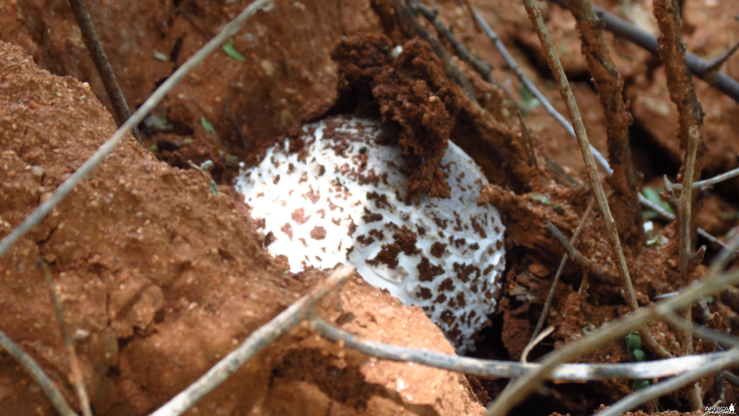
Could you tell me the width of the bare branch @ (253, 346)? Reply in plain English.
Around 0.006 m across.
